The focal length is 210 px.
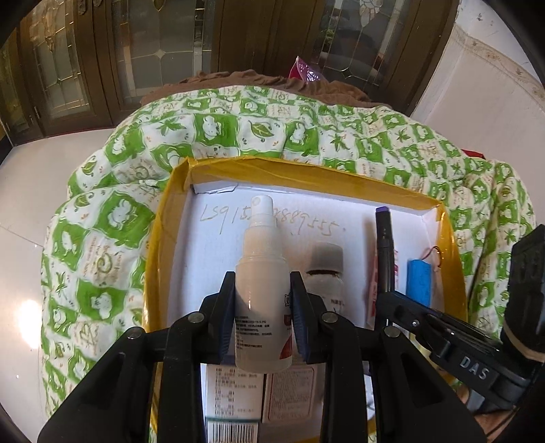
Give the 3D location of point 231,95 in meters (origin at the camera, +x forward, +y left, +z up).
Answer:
(0.306, 0.053, 0.217)

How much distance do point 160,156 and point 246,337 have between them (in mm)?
156

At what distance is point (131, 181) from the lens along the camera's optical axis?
0.161 metres

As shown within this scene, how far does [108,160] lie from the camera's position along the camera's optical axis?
0.502 feet

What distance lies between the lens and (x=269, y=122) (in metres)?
0.196

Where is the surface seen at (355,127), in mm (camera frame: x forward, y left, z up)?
(312, -161, 166)

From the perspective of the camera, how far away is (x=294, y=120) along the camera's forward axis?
202 mm

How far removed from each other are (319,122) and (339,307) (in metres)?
0.278

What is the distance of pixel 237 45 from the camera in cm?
61.3

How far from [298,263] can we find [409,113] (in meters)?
1.112

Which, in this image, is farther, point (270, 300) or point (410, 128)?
point (410, 128)

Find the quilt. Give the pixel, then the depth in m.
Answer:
(112, 218), 0.132 m

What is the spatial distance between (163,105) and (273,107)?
0.594 feet

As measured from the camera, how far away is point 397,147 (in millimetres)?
285

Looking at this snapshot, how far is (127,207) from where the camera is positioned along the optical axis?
0.461 ft

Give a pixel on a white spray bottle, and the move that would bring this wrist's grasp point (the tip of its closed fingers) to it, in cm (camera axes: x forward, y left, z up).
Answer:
(261, 266), offset (-3.3, 0.0, 1.5)

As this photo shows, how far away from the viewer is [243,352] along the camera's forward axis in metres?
0.089

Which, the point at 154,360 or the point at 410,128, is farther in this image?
the point at 410,128

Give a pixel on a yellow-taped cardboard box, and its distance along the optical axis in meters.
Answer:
[307, 174], 0.176 meters
